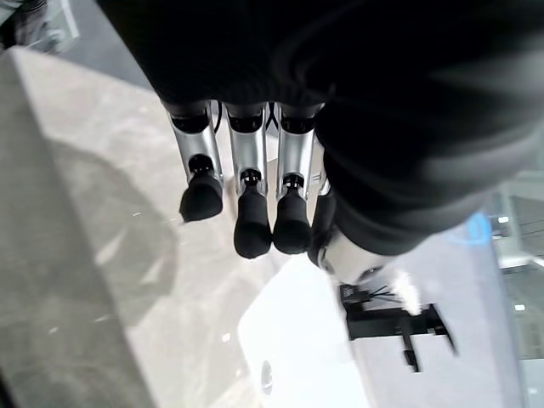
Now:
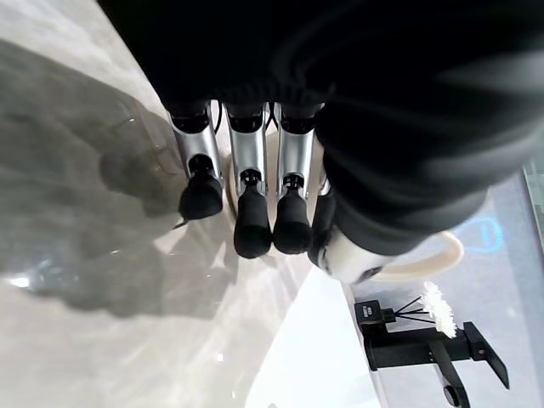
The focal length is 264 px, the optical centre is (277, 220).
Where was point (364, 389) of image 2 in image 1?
[342, 354]
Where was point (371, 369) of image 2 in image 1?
[351, 339]
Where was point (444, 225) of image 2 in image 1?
on the gripper
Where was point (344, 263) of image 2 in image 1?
on the gripper
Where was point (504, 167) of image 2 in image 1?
on the gripper
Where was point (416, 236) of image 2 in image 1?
on the gripper
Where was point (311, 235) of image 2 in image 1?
on the gripper
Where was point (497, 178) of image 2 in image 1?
on the gripper
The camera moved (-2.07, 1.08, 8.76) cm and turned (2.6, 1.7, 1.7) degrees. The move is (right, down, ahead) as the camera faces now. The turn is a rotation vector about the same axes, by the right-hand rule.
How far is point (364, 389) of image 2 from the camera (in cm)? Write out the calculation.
Same point in image 1: (342, 354)
Lens distortion: small
Without the rotation = (342, 354) rotated by (-2.6, -1.7, -1.7) degrees = (339, 366)
Disparity in x = 339 - 364 = -25 px
Pixels from centre = 339 - 277 = 62 px
Depth = (focal length * move right - pixels from centre * move ahead) / disparity = (264 * (-2.07) - 62 * 8.76) / (-25) = (-546.48 - 543.12) / (-25) = -1089.6 / (-25) = 43.6 cm
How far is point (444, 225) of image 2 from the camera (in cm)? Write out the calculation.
Same point in image 1: it moves with the camera, so can't triangulate
Depth ~ 7.0 cm
